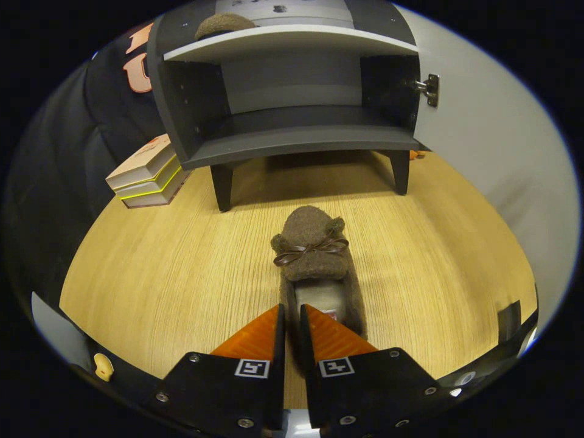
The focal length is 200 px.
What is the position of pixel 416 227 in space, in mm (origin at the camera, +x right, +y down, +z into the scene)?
(185, 13, 255)

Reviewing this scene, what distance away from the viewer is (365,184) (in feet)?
1.12

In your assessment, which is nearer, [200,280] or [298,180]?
[200,280]

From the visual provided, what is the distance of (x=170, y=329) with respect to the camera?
0.18 m

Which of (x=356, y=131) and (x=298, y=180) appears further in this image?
(x=298, y=180)

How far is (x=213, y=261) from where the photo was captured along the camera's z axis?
10.11 inches

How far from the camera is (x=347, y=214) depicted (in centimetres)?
29.1

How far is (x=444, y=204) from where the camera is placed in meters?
0.28

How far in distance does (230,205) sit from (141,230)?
21.3cm

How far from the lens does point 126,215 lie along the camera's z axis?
1.265 ft

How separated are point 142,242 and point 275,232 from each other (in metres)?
0.27

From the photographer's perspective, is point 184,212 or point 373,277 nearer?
point 373,277

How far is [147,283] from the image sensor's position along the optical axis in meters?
0.24

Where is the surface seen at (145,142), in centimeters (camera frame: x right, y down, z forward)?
(-59.7, -37.4, 59.7)

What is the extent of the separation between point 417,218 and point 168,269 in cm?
39.7

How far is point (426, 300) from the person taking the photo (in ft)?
0.57

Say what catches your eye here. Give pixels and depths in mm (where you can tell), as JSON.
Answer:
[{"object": "wooden floor", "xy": [167, 274], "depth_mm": 247}, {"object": "brown slipper", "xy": [317, 261]}, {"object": "shoe cabinet", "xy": [289, 97], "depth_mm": 398}]

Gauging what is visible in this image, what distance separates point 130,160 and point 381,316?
600 mm
